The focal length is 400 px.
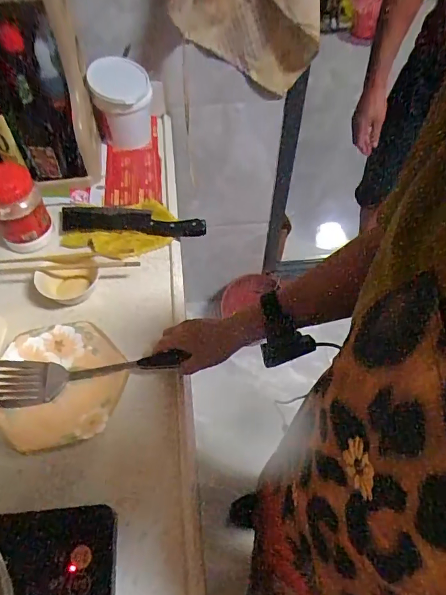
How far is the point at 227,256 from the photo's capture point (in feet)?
5.08

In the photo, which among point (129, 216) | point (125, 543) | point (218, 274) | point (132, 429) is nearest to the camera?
point (125, 543)

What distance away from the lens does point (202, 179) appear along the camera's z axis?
1303mm

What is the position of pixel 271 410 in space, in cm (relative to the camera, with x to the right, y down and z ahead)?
(17.0, 39.7, 138.4)

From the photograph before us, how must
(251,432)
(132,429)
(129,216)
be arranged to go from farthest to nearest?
(251,432) > (129,216) > (132,429)

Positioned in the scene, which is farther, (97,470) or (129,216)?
(129,216)

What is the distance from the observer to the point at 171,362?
1.896 feet

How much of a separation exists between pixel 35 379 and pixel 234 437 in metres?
0.92

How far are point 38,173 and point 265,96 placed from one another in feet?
1.90

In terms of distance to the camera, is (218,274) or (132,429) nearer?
(132,429)

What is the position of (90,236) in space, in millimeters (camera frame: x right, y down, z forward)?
(-250, -113, 760)

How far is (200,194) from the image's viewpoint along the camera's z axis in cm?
135.0

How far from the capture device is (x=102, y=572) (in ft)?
1.36

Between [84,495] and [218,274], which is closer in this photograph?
[84,495]

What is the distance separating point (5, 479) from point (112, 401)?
17.3 centimetres

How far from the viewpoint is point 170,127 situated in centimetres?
106.7

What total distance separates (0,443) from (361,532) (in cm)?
49.8

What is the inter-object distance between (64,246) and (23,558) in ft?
1.78

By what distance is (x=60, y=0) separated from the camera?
722 mm

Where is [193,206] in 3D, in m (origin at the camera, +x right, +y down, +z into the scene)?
(-0.102, -0.303, 1.397)

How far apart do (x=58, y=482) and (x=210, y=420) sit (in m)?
0.90

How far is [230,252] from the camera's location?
153.0 centimetres

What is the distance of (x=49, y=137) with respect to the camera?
810 mm
